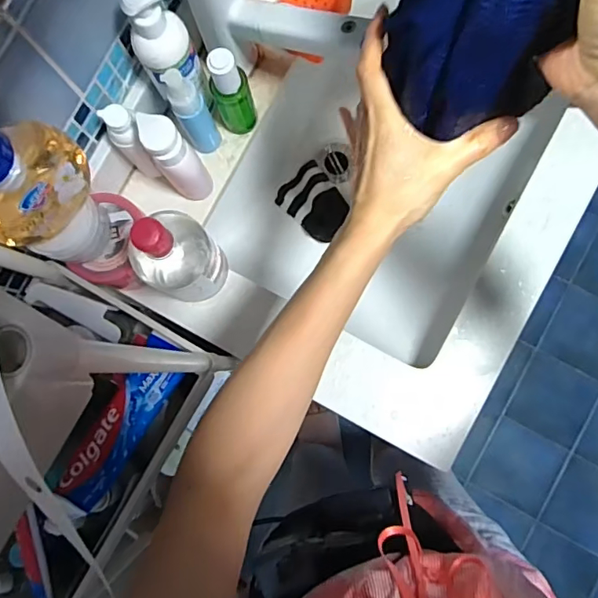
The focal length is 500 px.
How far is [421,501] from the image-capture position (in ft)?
1.787

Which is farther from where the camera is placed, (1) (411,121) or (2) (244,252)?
(2) (244,252)

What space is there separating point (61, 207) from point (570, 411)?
1361 mm

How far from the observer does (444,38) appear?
0.968 feet

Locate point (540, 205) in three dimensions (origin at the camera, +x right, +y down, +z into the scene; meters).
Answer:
(0.261, -0.101, 0.551)

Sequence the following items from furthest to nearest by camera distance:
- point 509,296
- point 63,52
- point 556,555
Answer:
point 556,555 > point 509,296 > point 63,52

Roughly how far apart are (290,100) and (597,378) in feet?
3.843

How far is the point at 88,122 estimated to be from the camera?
19.48 inches

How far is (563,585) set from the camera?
124.1 cm

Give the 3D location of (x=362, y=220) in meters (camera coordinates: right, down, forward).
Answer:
(0.046, -0.057, 0.365)

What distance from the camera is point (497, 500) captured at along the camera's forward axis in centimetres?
127.6

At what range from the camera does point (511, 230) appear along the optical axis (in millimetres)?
556

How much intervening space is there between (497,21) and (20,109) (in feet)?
1.195

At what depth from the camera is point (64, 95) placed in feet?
1.472

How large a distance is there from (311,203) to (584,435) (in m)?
1.099

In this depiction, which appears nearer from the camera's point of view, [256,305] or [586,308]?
[256,305]

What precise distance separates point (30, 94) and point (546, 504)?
1418mm

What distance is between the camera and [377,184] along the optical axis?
1.194ft

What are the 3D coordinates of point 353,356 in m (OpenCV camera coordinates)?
(0.058, 0.062, 0.537)

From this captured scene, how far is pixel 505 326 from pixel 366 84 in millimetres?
309

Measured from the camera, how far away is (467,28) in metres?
0.284

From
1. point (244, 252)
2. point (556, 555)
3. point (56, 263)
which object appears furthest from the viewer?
point (556, 555)
